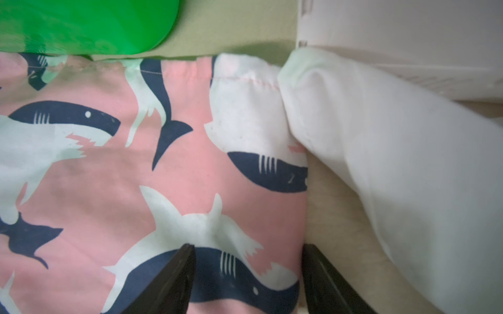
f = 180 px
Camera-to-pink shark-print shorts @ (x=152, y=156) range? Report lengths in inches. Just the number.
4.7
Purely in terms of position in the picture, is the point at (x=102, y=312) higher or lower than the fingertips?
Lower.
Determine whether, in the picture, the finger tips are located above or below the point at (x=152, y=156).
Below.
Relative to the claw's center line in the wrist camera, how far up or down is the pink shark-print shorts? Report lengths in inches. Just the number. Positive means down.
-1.4
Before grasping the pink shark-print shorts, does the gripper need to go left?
Yes.
